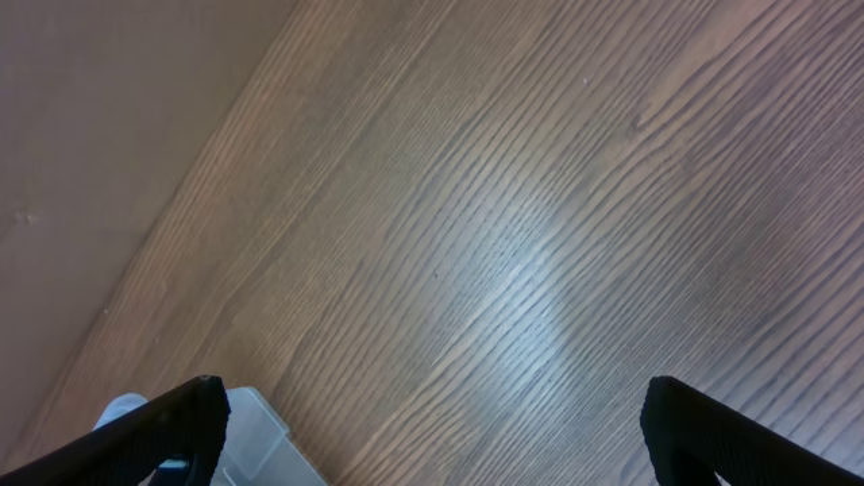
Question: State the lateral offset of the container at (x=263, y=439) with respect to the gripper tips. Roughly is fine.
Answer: left by 17 centimetres

